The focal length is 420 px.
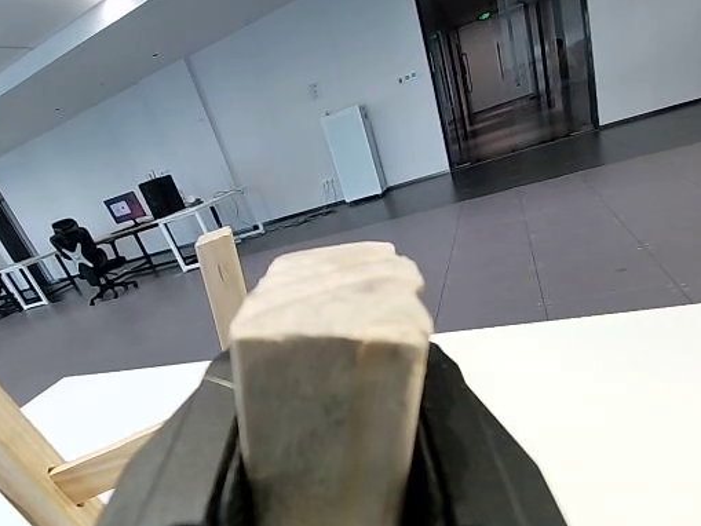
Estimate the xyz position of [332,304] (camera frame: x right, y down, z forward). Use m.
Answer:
(-0.003, 0.006, 0.062)

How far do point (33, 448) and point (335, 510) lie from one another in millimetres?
218

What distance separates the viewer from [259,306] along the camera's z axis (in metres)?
0.061

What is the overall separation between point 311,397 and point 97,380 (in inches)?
31.68

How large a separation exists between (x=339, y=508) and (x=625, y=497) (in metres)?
0.280

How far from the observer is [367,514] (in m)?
0.061

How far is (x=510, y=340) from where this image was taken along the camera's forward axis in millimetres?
444

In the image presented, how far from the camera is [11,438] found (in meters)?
0.192

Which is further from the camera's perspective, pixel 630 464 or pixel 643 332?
pixel 643 332

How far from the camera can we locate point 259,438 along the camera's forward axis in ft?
0.190

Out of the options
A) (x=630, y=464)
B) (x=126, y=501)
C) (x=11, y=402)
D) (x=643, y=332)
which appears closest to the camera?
(x=126, y=501)

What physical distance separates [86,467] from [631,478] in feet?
1.069

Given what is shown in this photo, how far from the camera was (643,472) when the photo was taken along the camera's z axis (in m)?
0.263

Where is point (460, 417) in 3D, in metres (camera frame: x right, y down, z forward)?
(0.018, 0.025, 0.065)

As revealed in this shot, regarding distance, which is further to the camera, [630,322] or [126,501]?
[630,322]

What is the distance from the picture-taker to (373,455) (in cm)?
5.8

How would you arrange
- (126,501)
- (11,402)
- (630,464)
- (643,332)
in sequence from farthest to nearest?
(643,332) > (630,464) > (11,402) > (126,501)

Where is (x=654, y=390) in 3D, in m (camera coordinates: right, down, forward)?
(0.238, 0.100, 0.325)

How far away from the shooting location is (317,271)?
76mm

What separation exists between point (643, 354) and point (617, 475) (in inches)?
5.48

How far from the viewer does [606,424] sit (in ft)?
1.011

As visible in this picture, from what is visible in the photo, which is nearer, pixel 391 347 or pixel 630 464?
pixel 391 347
